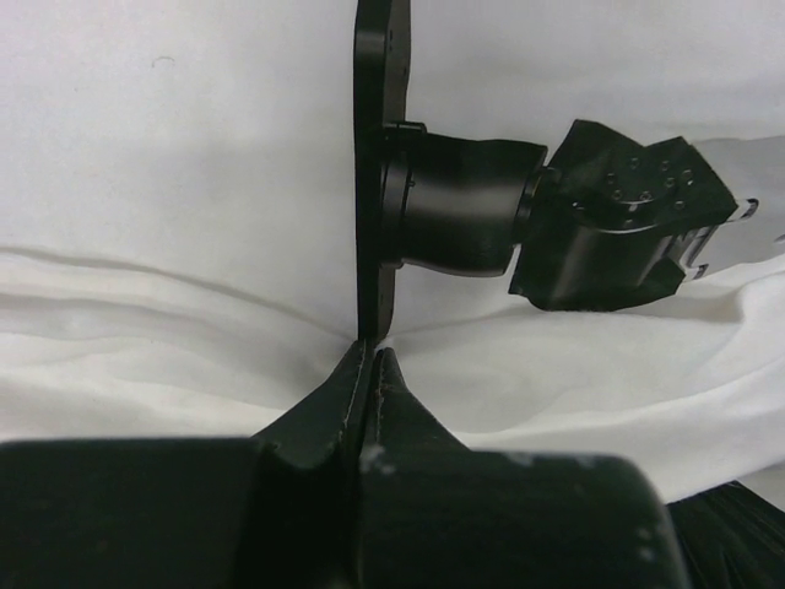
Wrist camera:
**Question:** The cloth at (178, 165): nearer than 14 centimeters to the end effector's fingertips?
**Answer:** yes

